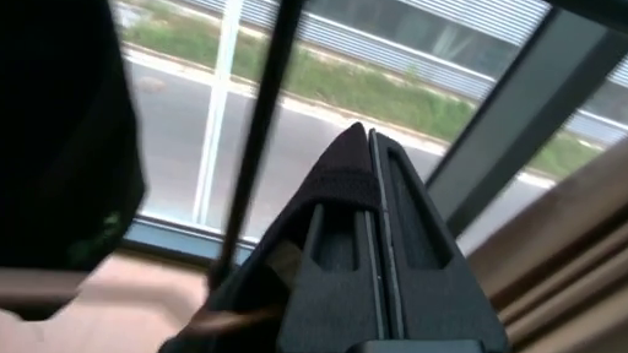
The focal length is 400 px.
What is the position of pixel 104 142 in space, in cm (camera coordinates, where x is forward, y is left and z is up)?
(46.6, 24.3, 3.9)

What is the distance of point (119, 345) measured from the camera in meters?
1.076

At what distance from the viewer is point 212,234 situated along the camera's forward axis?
4.397 ft

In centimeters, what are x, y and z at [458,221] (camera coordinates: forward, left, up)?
(88.4, -32.6, -10.2)

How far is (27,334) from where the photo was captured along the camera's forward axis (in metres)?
1.029

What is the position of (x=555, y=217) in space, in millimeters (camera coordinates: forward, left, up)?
(758, -478, -82)

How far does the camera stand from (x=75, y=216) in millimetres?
493

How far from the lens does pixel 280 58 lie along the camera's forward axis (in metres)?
0.245

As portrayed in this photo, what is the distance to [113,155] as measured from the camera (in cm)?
48.8

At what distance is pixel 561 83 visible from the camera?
62.2 centimetres

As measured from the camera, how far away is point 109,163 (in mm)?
492

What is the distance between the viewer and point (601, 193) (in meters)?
0.687
